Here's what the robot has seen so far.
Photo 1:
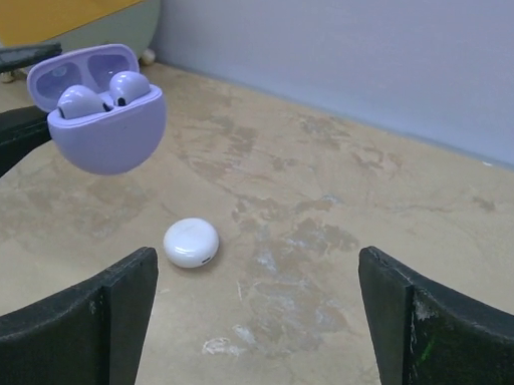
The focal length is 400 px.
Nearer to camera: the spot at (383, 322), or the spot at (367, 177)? That's the spot at (383, 322).
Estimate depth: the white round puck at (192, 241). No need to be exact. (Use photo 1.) 345 mm.
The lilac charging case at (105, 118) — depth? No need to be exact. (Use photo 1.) About 154 mm.
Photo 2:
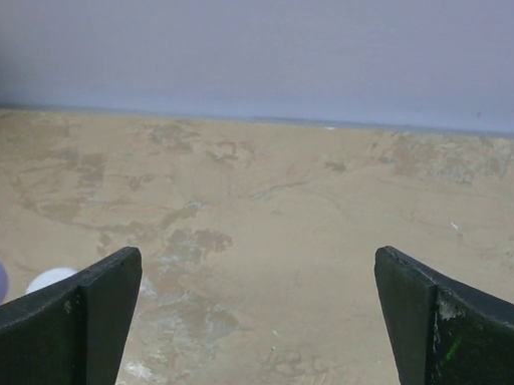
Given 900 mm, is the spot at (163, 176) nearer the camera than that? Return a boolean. true
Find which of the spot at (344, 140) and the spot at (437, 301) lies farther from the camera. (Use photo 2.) I'd go with the spot at (344, 140).
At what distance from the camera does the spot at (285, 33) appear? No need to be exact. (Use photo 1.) The camera is 518 mm from the spot at (285, 33).
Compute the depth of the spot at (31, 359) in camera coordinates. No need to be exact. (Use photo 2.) About 78 mm.
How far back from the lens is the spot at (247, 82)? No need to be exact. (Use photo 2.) It's about 501 mm away.
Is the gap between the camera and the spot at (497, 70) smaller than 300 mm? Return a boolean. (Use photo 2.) false
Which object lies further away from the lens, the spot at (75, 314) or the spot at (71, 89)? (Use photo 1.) The spot at (71, 89) is more distant.
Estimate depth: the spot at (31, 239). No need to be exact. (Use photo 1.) About 372 mm from the camera.
